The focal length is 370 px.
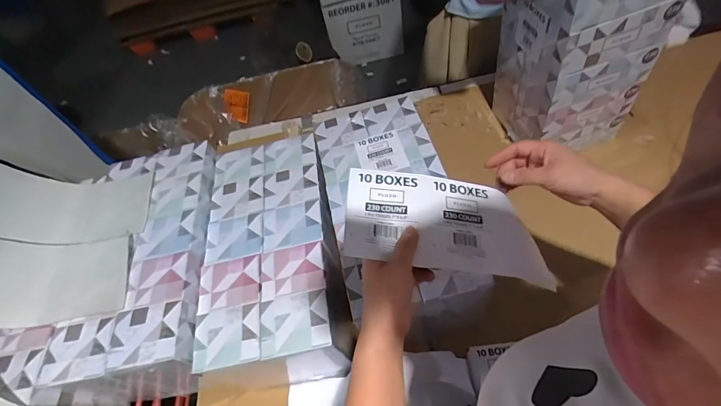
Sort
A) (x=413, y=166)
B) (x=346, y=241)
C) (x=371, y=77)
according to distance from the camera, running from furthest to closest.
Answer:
(x=371, y=77), (x=413, y=166), (x=346, y=241)

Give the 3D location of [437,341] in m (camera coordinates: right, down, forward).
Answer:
(0.133, 0.240, 0.645)

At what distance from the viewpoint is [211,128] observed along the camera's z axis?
1.45 meters

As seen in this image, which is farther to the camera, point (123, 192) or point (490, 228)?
point (123, 192)

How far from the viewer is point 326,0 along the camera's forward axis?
204.1 centimetres

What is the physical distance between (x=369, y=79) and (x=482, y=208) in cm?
190.5

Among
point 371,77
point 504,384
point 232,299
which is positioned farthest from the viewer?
point 371,77

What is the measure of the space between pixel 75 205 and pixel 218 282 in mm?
337

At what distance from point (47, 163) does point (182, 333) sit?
1.712ft

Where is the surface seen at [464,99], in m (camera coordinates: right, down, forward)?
(0.279, -0.277, 0.990)

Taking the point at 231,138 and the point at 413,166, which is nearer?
the point at 413,166

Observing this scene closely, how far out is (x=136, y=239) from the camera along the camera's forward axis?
628mm

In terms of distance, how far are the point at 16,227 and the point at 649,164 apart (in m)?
1.20

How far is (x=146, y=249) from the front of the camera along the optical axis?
616 mm

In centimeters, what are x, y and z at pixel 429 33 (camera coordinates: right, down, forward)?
(19.6, -48.2, 105.1)

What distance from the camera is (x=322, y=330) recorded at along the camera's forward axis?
1.711ft

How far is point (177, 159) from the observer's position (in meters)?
0.72

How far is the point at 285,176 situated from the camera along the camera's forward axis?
27.21 inches

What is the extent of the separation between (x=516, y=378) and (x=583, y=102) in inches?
24.81

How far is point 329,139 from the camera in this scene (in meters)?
0.72

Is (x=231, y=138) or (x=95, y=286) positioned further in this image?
(x=231, y=138)

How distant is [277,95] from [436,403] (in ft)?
4.13

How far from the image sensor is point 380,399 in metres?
0.32
